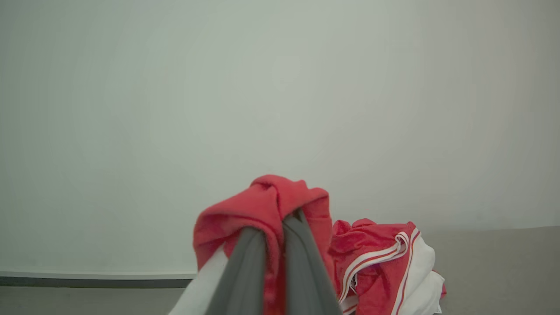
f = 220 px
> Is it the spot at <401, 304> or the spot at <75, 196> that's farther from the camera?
The spot at <75, 196>
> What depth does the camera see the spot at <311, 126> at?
Around 0.660m
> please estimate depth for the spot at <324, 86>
Around 0.635m
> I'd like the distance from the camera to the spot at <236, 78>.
Around 0.606m
